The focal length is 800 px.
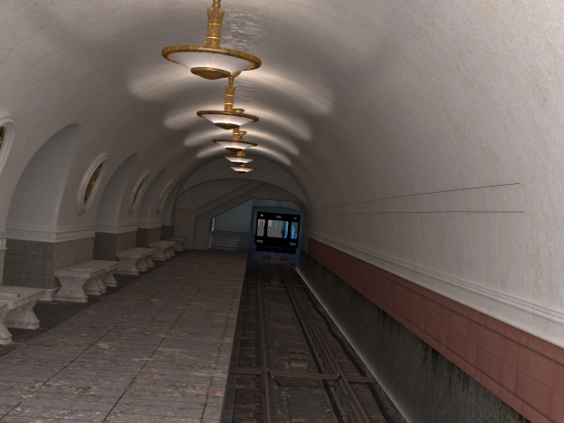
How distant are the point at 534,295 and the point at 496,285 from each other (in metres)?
1.02

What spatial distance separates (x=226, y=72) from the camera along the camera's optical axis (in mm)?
8020

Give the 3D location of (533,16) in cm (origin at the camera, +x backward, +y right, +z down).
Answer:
(-483, 153, -118)

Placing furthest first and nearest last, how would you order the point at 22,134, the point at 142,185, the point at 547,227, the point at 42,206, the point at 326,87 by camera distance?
1. the point at 142,185
2. the point at 42,206
3. the point at 326,87
4. the point at 22,134
5. the point at 547,227

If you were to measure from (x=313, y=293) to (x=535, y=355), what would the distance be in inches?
884

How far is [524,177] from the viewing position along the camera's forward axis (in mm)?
6328

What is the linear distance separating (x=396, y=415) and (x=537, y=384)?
5756 millimetres

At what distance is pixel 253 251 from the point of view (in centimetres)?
3509

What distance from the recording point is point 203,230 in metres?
34.6

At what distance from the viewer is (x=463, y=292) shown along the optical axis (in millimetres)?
8505

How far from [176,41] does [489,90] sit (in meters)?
5.44

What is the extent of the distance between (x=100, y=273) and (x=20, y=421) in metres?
8.39

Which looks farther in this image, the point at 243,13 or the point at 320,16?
the point at 243,13

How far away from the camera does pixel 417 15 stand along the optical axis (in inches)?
255

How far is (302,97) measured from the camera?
13578 mm

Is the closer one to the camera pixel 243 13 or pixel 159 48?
pixel 243 13

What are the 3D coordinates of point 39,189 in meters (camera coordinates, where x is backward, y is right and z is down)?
(-13.49, -4.03, -0.36)

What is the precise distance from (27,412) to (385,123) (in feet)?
19.4

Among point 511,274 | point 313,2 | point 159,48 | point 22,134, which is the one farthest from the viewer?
point 159,48

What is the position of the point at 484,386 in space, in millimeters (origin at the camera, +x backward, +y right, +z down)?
(-7550, 1922, 1655)

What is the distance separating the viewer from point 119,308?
43.6ft

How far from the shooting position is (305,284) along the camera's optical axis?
109 ft

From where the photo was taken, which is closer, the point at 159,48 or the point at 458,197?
the point at 458,197
